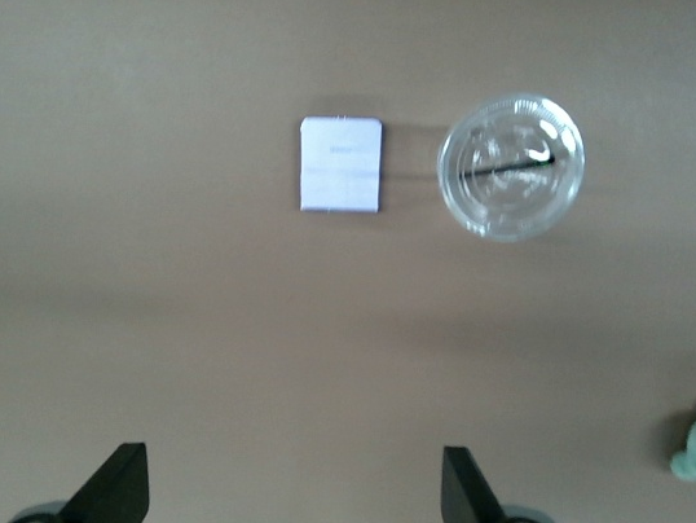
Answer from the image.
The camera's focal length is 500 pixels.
range to the spot at [7, 214] (centimeters) = 50.1
the spot at [428, 294] camera distance (centimeters) = 51.9
the spot at [313, 313] camera distance (centimeters) = 52.4
estimated depth of the spot at [692, 298] (centimeters) = 51.7
the spot at [478, 325] depth (from camera) (centimeters) = 52.6
the spot at [624, 394] z-depth (centimeters) = 54.3
